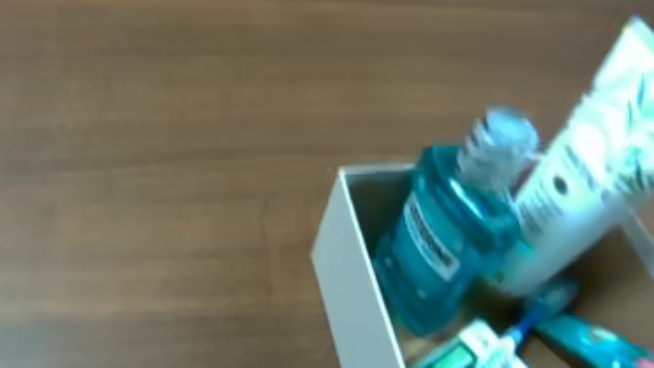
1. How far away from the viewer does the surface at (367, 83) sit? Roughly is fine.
Approximately 57 cm.
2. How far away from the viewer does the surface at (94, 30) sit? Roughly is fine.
Approximately 55 cm.
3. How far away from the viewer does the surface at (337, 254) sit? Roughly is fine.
Approximately 37 cm.
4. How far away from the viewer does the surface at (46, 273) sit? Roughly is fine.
Approximately 38 cm.
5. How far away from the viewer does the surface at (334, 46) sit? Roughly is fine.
Approximately 60 cm.
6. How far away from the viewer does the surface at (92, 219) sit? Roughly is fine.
Approximately 42 cm.
